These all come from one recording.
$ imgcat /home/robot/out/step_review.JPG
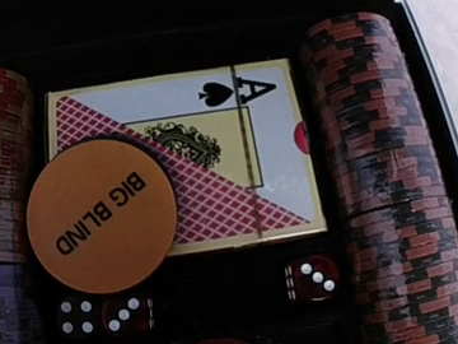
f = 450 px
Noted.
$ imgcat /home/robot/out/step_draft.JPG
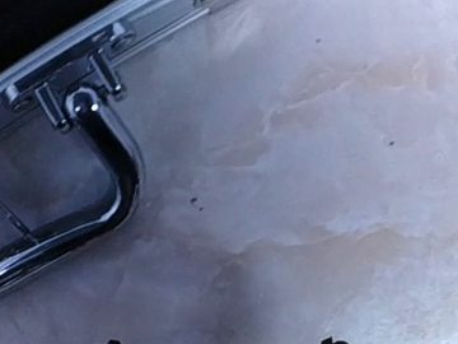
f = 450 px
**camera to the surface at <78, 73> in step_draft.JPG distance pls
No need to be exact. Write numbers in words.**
ten centimetres

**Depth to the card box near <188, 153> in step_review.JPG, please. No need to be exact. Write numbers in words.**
fifteen centimetres

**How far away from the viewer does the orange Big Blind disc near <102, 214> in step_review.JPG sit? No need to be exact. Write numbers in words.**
fourteen centimetres

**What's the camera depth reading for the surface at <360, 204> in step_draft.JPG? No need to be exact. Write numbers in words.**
thirteen centimetres

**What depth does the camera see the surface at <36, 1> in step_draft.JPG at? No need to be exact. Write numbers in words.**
nine centimetres

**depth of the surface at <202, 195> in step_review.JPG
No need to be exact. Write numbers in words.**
fifteen centimetres

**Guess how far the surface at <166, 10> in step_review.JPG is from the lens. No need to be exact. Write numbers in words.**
fifteen centimetres

